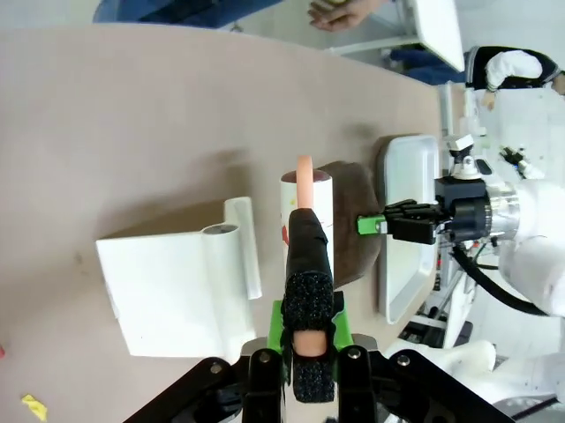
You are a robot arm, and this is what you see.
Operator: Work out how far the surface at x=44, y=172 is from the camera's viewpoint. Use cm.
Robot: 17.5
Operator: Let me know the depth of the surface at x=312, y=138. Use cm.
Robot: 38.3
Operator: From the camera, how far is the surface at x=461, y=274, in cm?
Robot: 194.6
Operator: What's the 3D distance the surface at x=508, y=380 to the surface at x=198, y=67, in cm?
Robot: 95.7
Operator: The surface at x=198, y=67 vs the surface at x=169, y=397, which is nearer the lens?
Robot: surface at x=169, y=397
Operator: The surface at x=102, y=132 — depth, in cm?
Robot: 20.3
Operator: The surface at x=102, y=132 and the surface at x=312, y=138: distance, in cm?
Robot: 24.9
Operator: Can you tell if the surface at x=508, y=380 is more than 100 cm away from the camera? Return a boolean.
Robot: False
